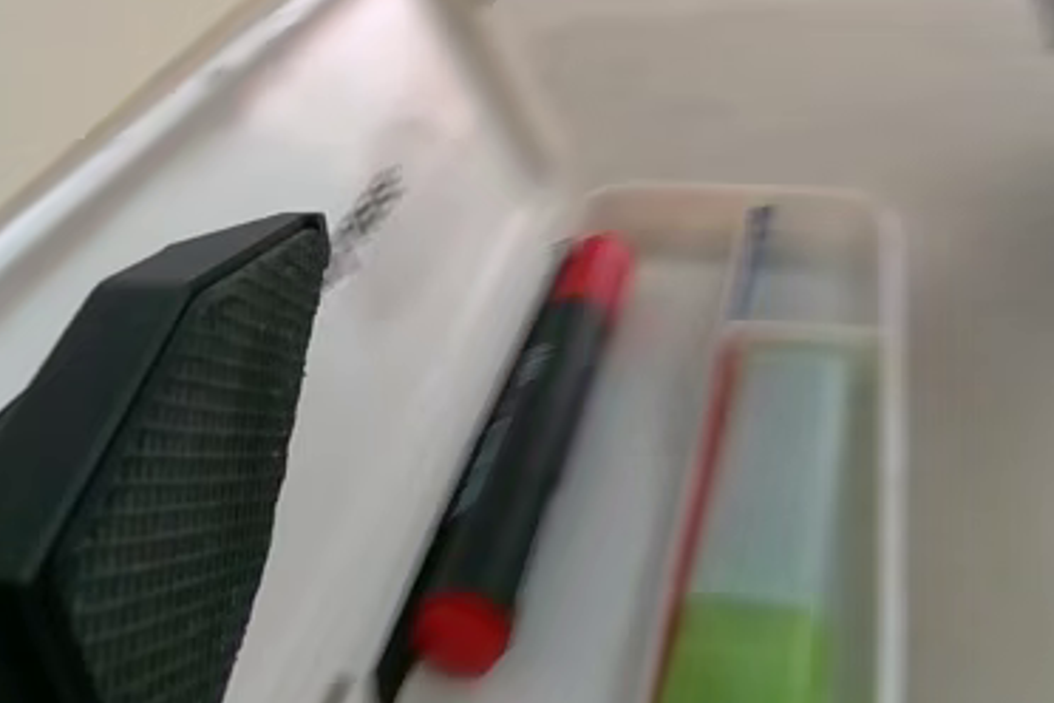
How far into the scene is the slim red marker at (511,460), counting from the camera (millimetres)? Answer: 258 millimetres.
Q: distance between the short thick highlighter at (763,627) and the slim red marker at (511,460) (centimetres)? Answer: 7.1 centimetres.
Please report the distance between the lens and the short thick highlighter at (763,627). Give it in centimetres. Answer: 21.8 centimetres.
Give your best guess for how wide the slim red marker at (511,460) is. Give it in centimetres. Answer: 2.2 centimetres.
